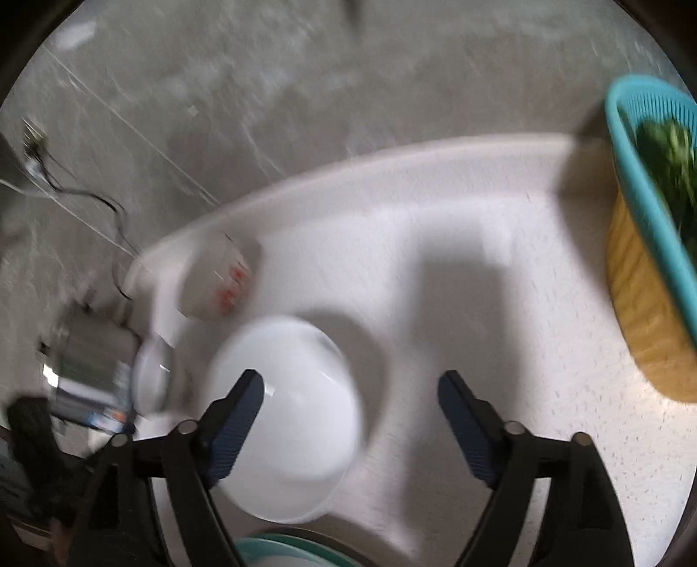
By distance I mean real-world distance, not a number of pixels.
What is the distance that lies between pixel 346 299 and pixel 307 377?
0.084 metres

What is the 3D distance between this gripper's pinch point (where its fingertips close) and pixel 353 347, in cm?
10.9

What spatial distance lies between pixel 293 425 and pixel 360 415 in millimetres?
68

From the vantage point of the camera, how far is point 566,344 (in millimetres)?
154

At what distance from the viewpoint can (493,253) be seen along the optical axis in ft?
0.705

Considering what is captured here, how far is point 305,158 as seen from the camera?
26.1 centimetres

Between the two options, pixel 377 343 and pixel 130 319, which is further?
pixel 130 319

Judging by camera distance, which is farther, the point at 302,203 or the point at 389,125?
the point at 302,203

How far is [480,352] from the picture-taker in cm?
18.8

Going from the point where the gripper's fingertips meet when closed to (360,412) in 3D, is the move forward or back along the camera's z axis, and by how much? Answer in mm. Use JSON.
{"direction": "forward", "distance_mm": 78}

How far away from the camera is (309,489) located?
7.18 inches

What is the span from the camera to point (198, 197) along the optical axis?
1.104 ft

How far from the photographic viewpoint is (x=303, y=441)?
0.703 feet

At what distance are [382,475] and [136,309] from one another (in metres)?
0.700

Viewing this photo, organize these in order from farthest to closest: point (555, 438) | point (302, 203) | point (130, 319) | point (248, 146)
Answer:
point (130, 319), point (302, 203), point (248, 146), point (555, 438)

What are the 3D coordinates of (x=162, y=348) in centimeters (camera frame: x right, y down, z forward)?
(-25.6, 6.4, 29.5)

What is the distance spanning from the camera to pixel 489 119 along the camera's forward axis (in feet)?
0.561

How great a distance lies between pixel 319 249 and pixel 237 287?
123mm

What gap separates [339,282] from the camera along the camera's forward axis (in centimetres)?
27.6

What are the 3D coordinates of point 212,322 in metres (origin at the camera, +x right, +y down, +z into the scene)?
(-0.197, 0.029, 0.346)

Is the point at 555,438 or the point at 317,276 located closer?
the point at 555,438

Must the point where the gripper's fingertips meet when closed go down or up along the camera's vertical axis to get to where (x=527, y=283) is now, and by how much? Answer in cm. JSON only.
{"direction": "up", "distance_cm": 5.2}

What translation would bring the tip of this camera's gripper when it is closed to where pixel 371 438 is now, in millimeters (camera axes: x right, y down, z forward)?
(16, 74, 64)

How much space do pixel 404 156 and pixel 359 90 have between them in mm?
81

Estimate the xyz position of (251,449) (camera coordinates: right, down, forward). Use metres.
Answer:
(-0.099, 0.148, 0.224)

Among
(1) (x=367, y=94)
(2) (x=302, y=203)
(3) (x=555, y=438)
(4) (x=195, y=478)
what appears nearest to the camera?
(4) (x=195, y=478)

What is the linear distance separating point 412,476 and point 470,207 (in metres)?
0.256
